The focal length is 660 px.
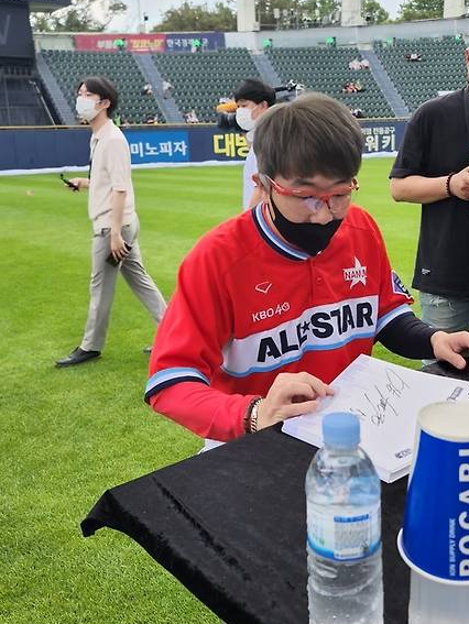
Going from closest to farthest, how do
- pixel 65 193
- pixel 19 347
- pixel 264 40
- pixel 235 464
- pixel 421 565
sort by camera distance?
pixel 421 565 → pixel 235 464 → pixel 19 347 → pixel 65 193 → pixel 264 40

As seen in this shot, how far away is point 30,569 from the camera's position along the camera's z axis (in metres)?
2.79

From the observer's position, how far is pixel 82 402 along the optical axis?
4432mm

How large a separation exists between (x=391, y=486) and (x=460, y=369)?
26.8 inches

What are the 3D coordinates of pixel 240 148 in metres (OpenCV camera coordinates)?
(0.22, -5.78, 22.98)

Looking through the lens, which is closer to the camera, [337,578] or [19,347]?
[337,578]

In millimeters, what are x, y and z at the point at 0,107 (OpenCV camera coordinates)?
(-8719, -7664, 24871)

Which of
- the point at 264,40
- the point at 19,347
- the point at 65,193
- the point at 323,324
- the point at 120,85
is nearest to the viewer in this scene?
the point at 323,324

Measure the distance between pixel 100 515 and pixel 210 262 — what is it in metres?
0.69

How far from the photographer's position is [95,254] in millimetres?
4858

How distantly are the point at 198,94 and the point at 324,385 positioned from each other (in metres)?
31.7

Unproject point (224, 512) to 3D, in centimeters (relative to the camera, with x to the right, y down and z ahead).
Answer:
(-2, 38, 128)

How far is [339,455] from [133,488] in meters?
0.61

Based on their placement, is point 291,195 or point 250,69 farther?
point 250,69

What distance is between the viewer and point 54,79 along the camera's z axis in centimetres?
2853

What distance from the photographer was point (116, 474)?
3.47m

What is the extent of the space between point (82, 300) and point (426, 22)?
36.7 meters

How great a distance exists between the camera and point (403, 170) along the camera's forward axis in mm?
3105

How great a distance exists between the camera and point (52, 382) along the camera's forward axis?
4.80m

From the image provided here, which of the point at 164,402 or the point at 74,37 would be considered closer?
the point at 164,402

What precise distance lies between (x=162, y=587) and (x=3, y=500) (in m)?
1.08

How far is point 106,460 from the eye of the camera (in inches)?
143

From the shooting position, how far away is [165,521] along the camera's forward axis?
1272mm
